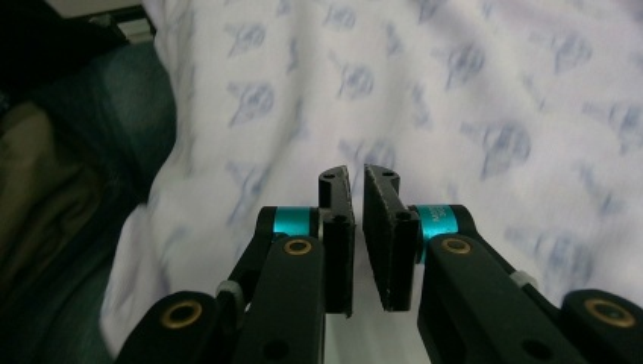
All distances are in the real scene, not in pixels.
Q1. distance from point x=619, y=37 to point x=484, y=52? Answer in a sentence.
A1. distance from point x=619, y=37 to point x=484, y=52 is roughly 7.1 centimetres

Q2. Is point x=258, y=25 more distant from the camera than 40 centimetres? (yes/no)
A2. no

Q3. Point x=484, y=52 or point x=203, y=247: which one is farther away from the camera? Answer in a sentence.
A3. Of the two, point x=484, y=52 and point x=203, y=247, the farther is point x=484, y=52.

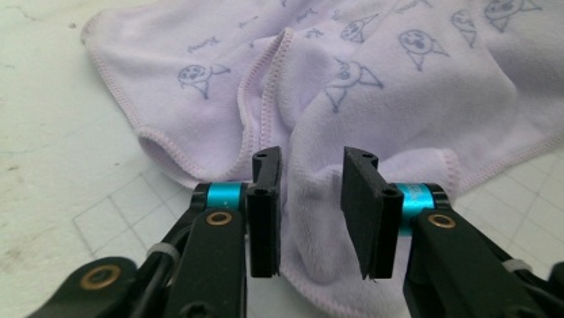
Q4. distance from point x=499, y=146 to point x=96, y=198? Answer in a sentence.
A4. distance from point x=499, y=146 to point x=96, y=198 is roughly 24.1 centimetres

Q5. Is point x=372, y=64 more distant from the camera than 8 centimetres? (yes/no)
A5. yes

Q6. Point x=227, y=14 or point x=239, y=98: which one is farther away from the camera? Answer in a sentence.
A6. Of the two, point x=227, y=14 and point x=239, y=98, the farther is point x=227, y=14.

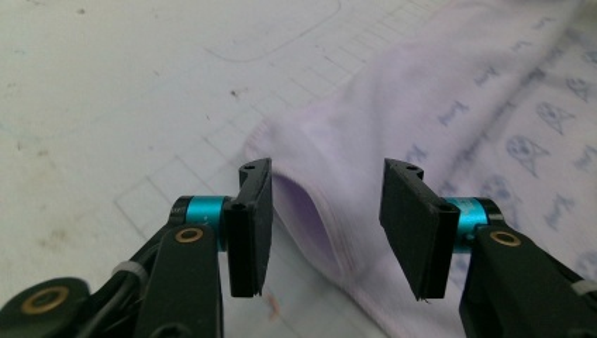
Q7. distance from point x=151, y=218 to point x=72, y=226? Answer in a sentence.
A7. distance from point x=151, y=218 to point x=72, y=226 is roughly 3.7 centimetres

Q8. Is point x=272, y=45 more distant from the camera than 30 centimetres? (yes/no)
A8. no

Q9. Point x=397, y=103 or point x=151, y=218: which one is farther away from the camera? Answer in a sentence.
A9. Of the two, point x=397, y=103 and point x=151, y=218, the farther is point x=397, y=103.

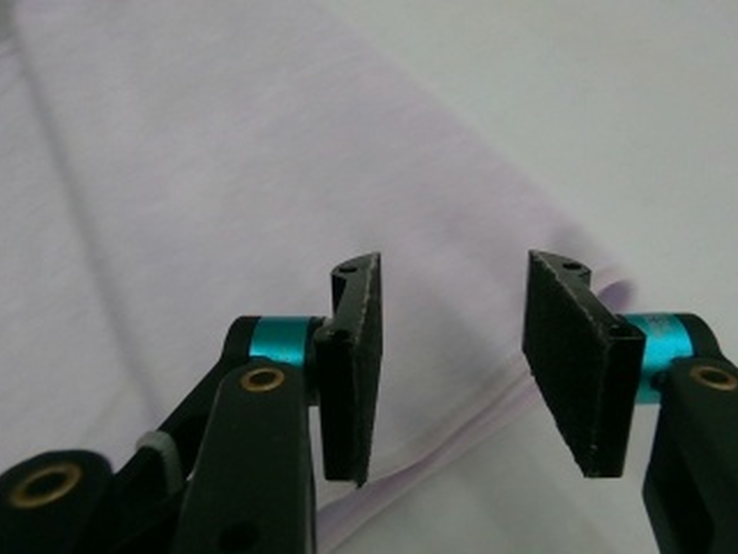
Q10. distance from point x=471, y=416 to point x=284, y=310? Answer in a sentence.
A10. distance from point x=471, y=416 to point x=284, y=310 is roughly 7.5 centimetres

Q11. Is point x=720, y=248 more distant from the camera than 10 centimetres? (yes/no)
A11. yes

Q12. Point x=480, y=345 or point x=273, y=225: which one is farther away from the camera? Answer in a sentence.
A12. Of the two, point x=480, y=345 and point x=273, y=225, the farther is point x=273, y=225.

